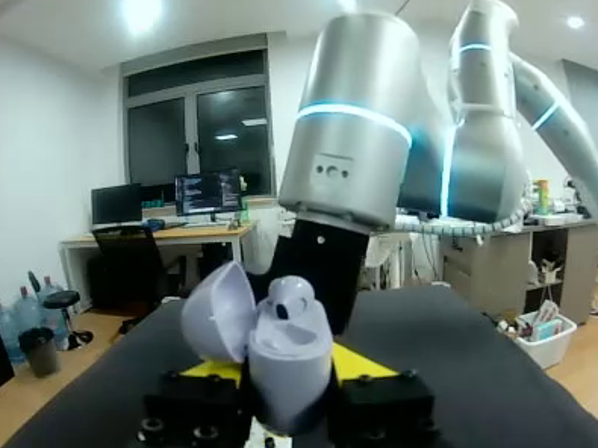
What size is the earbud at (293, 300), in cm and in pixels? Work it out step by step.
Actual size ≈ 1.3 cm
Edges: (282, 277), (300, 314)
Apparent size = √((300 − 282)² + (314 − 277)²) = 41 px
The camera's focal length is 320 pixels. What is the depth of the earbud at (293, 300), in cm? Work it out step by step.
Distance from the camera = focal length × actual size / apparent size = 320 × 1.3 / 41 = 10.1 cm
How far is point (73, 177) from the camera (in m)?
2.486
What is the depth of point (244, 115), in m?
2.967
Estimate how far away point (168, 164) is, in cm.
309.8
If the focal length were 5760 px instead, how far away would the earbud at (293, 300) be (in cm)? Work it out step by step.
Distance from the camera = focal length × actual size / apparent size = 5760 × 1.3 / 41 = 182.6 cm
